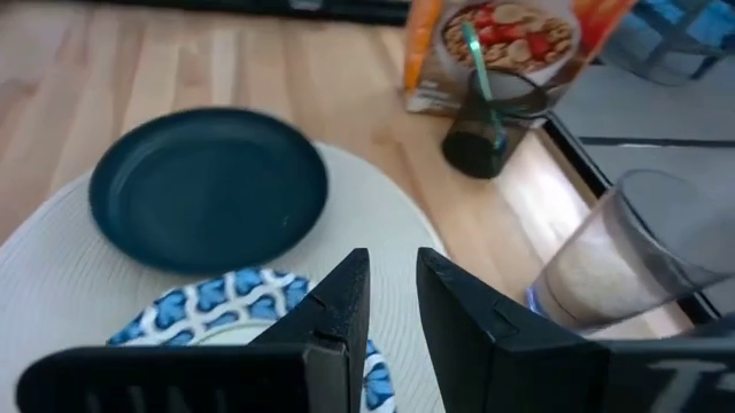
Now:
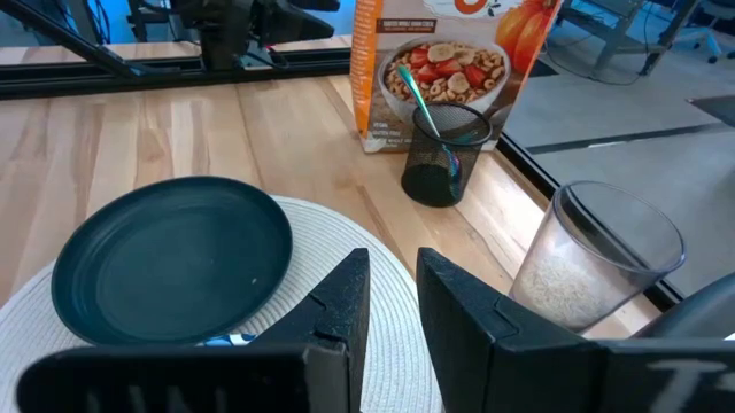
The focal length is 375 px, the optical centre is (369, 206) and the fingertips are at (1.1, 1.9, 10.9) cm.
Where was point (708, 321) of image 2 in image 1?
out of view
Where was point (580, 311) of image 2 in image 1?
[617, 302]
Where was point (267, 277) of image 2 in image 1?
[298, 221]
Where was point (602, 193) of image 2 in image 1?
[667, 185]
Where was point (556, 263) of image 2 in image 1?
[597, 252]
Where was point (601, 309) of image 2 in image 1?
[637, 304]
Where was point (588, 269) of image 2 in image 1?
[629, 263]
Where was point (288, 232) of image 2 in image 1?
[325, 178]
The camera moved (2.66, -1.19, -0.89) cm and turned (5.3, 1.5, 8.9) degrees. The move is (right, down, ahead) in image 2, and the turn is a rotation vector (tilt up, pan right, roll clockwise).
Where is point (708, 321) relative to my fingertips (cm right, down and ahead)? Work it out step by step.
Match in image 1: out of view, so can't triangulate
Depth ≈ 18.0 cm
Right of the camera ≈ 16.5 cm
Down from the camera ≈ 5.6 cm
From the fingertips = (right, down, depth) - fingertips = (16.5, 5.6, 18.0) - (1.1, 1.9, 10.9) = (15.4, 3.7, 7.1) cm
Between the fingers? no
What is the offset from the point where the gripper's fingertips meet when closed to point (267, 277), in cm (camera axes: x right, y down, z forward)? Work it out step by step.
Match in image 1: (298, 221)
Lens distortion: small
Corrected for the turn = (298, 221) rotated by (-5.3, -1.5, -8.9) degrees = (293, 268)
Disparity in x = 293 - 267 = 26 px
Pixels from centre = 293 - 369 = -76 px
Depth = (focal length × move right - pixels from centre × move ahead) / disparity = (375 × 2.66 - (-76) × (-0.89)) / 26 = (997.5 - 67.64) / 26 = 929.86 / 26 = 35.8 cm
Right of the camera = (x - centre x) × depth / focal length = (267 - 369) × 35.8 / 375 = -9.7 cm
Down from the camera = (y - centre y) × depth / focal length = (277 - 206) × 35.8 / 375 = 6.8 cm
From the fingertips = (right, down, depth) - fingertips = (-9.7, 6.8, 35.8) - (1.1, 1.9, 10.9) = (-10.8, 4.9, 24.9) cm
Between the fingers? no
